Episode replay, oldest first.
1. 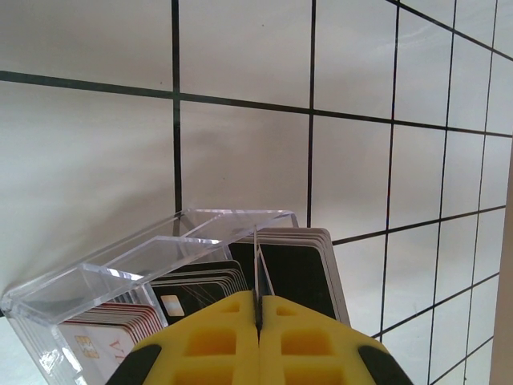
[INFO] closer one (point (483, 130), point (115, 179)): point (115, 179)
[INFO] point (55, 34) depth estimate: 0.14 metres
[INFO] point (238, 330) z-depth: 0.07 metres
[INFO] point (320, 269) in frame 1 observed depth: 0.13 metres
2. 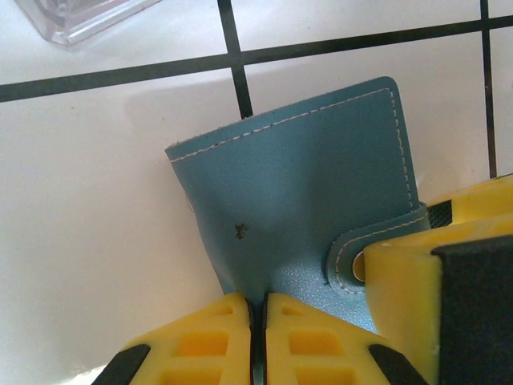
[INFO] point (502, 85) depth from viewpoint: 0.13 metres
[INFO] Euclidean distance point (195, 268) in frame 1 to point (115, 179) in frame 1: 0.07 metres
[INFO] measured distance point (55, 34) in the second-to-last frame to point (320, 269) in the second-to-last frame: 0.15 metres
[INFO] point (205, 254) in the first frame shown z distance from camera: 0.13 metres
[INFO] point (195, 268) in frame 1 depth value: 0.13 metres
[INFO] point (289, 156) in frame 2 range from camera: 0.08 metres
